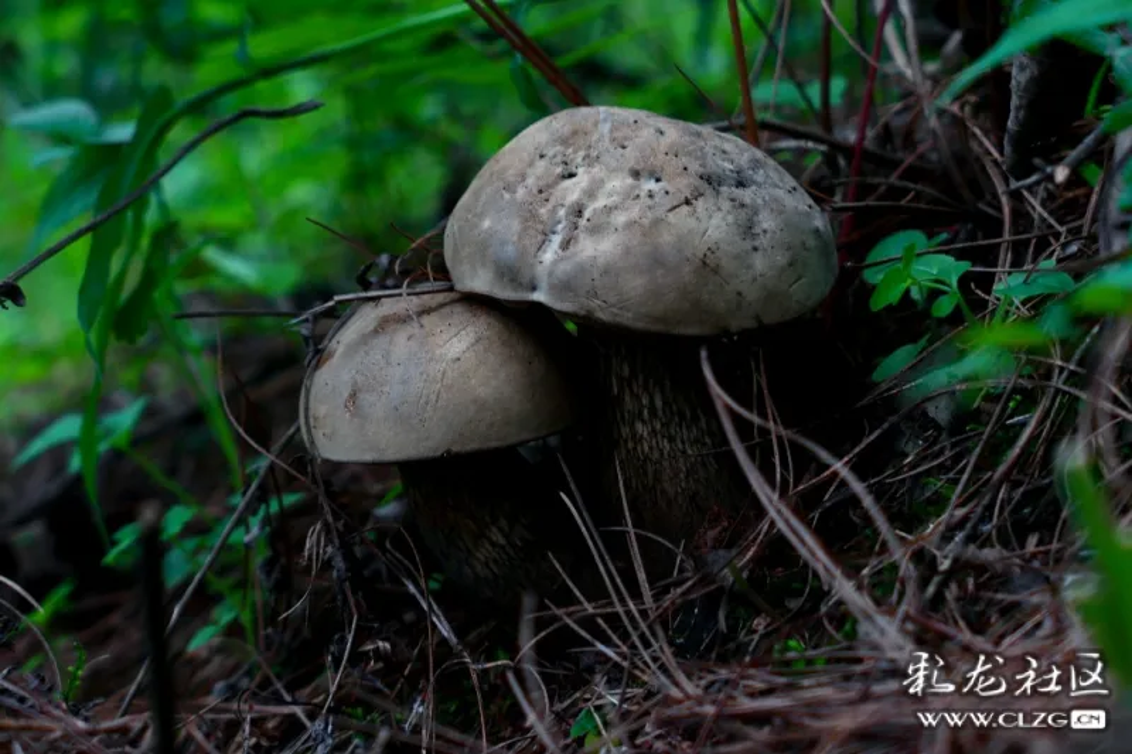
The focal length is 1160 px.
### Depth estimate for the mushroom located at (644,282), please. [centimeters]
Approximately 25.1 centimeters

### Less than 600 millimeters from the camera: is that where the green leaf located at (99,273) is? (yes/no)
Yes

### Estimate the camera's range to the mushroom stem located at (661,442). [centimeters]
Approximately 29.6 centimeters

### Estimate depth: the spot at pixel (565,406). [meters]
Approximately 0.283 meters

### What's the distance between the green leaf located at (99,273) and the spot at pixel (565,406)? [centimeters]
Approximately 14.0 centimeters

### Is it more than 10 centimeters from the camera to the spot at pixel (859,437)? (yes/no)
Yes

